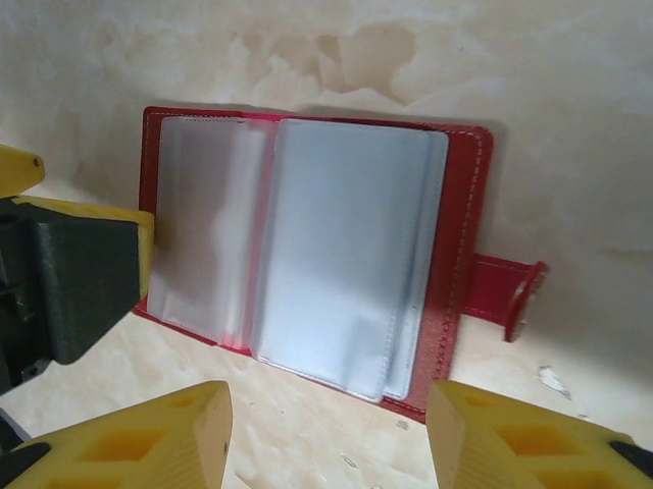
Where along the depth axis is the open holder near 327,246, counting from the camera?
15.7 cm
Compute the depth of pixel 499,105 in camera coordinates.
13.0 cm
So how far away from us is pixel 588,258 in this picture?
12.2 cm
